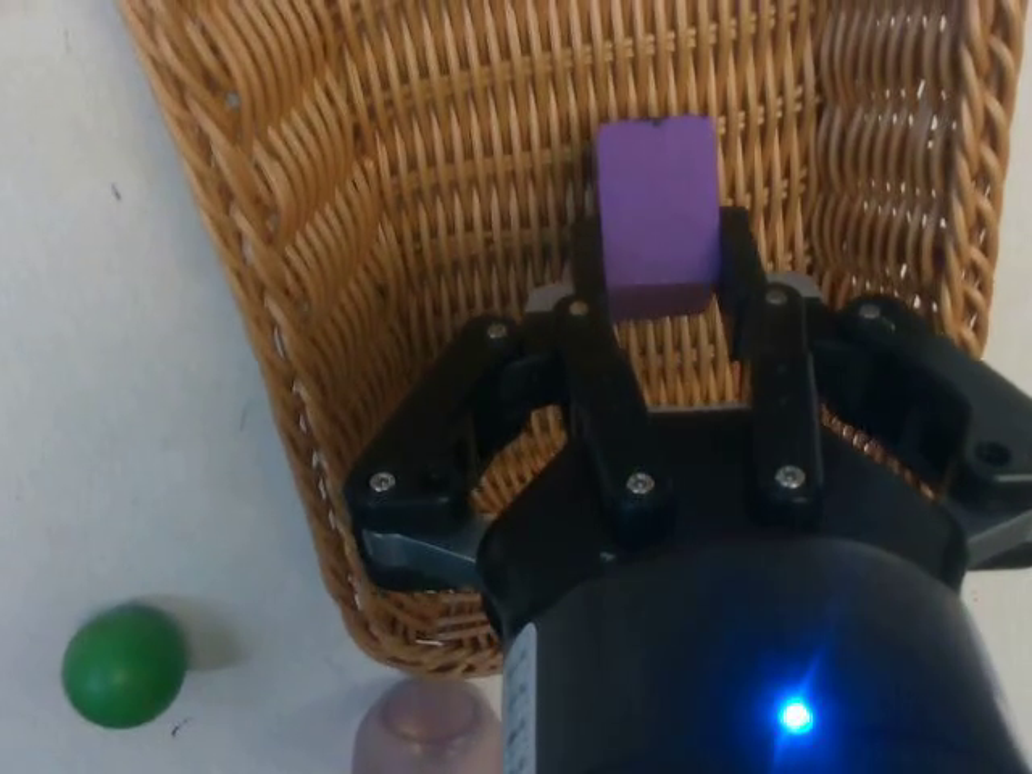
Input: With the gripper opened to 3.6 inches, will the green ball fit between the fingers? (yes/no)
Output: Yes
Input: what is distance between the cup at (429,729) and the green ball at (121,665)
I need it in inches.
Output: 5
